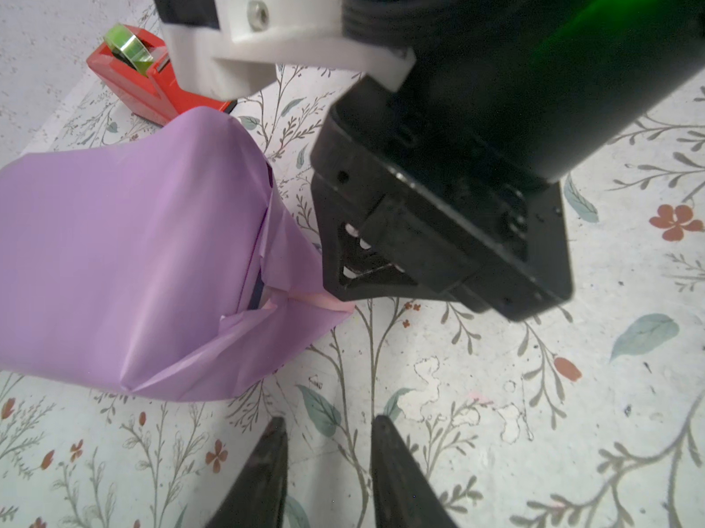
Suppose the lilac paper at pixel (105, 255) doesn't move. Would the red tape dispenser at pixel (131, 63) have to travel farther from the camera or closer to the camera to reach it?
closer

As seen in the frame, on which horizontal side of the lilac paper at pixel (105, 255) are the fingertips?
right

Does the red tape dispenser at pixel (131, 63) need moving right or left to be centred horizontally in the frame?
right

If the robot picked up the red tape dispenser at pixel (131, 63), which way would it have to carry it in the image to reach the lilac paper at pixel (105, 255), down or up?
down

